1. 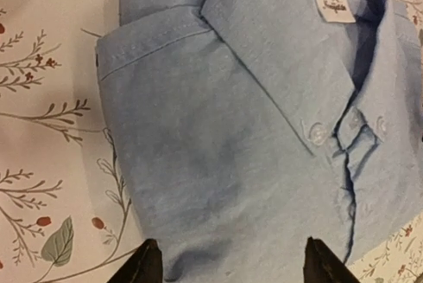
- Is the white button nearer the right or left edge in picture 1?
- Right.
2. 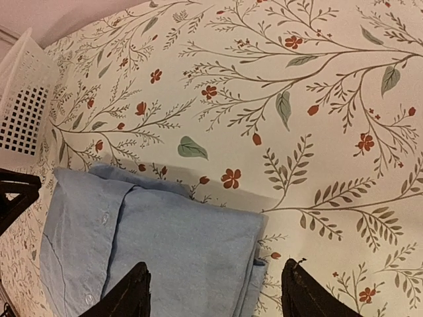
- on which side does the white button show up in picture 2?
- Left.
